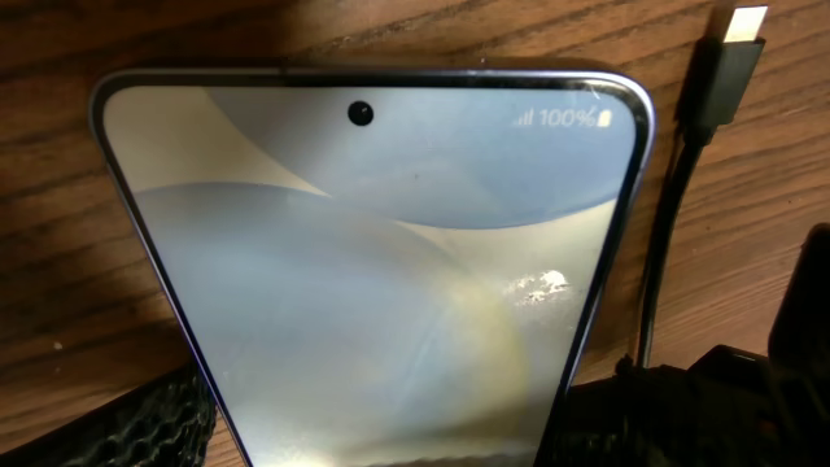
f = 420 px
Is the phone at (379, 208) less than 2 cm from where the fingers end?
No
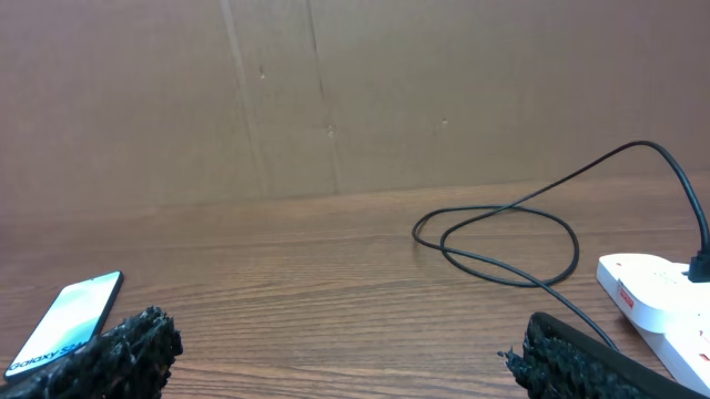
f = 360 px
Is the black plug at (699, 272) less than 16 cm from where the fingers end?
No
